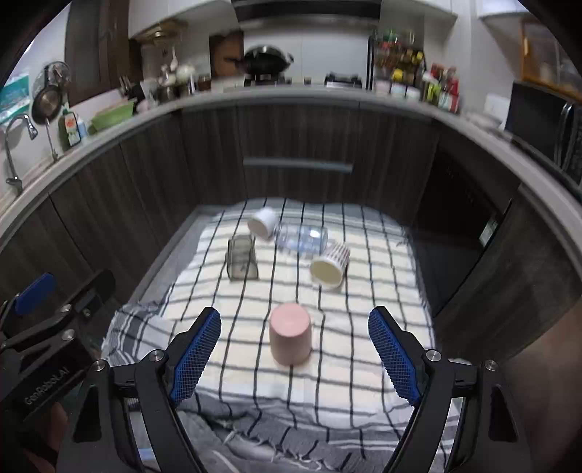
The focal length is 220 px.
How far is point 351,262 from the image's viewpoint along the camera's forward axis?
1.740 feet

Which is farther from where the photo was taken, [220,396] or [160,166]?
[160,166]

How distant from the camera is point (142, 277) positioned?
97.9 cm

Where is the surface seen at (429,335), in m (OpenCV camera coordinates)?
(0.279, 0.177, 0.379)

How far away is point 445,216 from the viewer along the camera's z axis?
0.787 metres

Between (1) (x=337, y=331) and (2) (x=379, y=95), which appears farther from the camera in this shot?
(2) (x=379, y=95)

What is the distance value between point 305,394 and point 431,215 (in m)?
0.983

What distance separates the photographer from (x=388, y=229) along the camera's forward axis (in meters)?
0.621

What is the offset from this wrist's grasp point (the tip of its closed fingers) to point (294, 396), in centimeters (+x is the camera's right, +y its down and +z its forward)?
(0.0, 20.5, 18.4)

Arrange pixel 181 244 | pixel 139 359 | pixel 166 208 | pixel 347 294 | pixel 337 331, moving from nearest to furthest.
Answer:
pixel 139 359
pixel 337 331
pixel 347 294
pixel 166 208
pixel 181 244

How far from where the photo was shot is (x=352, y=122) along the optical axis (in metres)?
0.901

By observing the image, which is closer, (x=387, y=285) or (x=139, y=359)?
(x=139, y=359)

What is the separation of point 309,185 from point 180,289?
913 millimetres

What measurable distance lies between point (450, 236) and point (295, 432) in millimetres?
843

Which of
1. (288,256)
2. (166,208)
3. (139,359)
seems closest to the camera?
(139,359)

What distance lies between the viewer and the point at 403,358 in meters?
0.073

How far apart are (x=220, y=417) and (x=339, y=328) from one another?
27.7 centimetres

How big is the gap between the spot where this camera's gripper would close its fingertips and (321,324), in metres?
0.310

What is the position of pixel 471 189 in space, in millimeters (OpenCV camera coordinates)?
(612, -209, 570)

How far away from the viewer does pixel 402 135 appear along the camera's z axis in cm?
88.0

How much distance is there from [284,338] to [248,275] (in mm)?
234

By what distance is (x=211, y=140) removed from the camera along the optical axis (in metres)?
1.084

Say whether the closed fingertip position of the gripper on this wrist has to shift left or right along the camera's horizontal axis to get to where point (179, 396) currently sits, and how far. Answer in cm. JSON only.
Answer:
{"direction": "left", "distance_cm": 4.2}

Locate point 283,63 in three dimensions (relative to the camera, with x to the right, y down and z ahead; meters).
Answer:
(-0.059, -1.029, 0.926)

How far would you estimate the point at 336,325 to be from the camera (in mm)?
413

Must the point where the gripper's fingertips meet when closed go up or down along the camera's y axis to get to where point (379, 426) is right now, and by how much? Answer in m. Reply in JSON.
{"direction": "down", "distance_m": 0.217}

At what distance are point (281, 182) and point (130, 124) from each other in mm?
855
